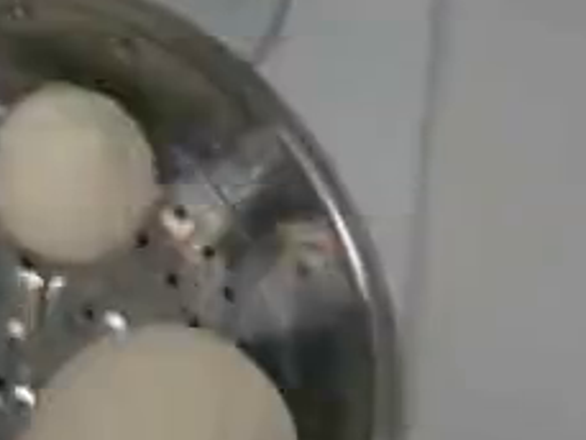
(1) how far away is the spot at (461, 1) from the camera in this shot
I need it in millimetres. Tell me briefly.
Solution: I'd estimate 737 millimeters.
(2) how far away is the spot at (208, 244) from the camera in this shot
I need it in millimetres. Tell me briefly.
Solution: I'd estimate 397 millimeters.
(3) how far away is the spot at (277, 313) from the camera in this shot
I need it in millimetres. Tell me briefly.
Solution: I'd estimate 376 millimeters.
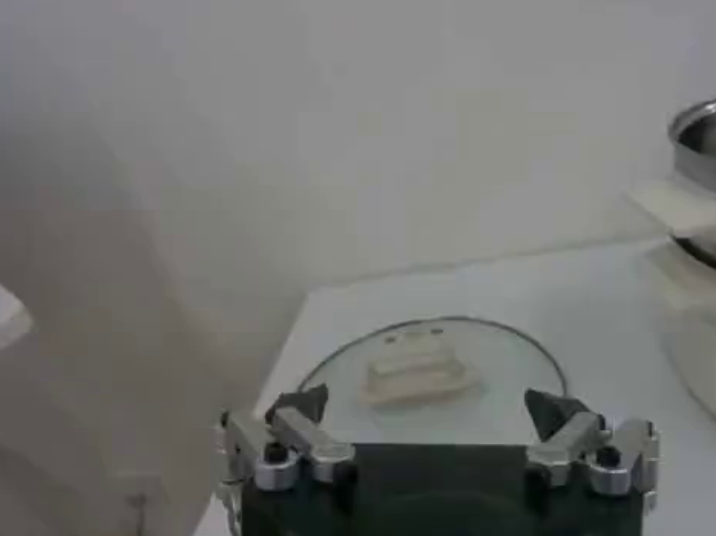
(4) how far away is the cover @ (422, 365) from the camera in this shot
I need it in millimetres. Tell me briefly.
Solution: I'd estimate 482 millimeters.
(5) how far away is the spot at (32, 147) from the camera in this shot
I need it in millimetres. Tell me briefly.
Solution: I'd estimate 793 millimeters.
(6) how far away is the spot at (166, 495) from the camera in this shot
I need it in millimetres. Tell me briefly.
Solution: I'd estimate 1145 millimeters.
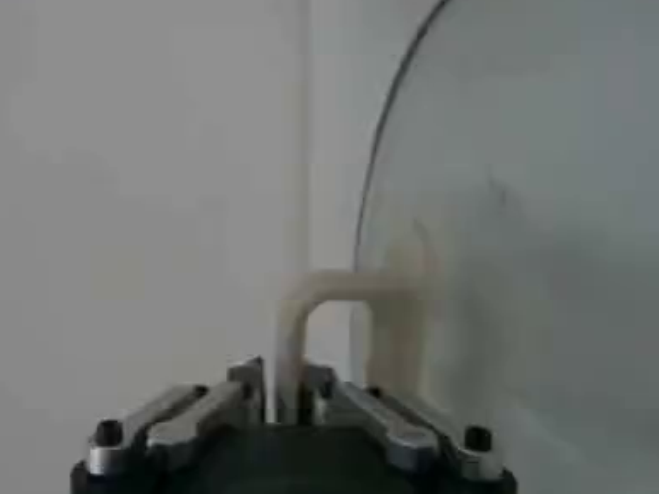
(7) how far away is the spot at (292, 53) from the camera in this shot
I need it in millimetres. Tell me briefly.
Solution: I'd estimate 431 millimeters.
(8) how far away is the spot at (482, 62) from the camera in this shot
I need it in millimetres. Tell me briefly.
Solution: I'd estimate 200 millimeters.
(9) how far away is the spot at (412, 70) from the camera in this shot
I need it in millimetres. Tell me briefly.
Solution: I'd estimate 252 millimeters.
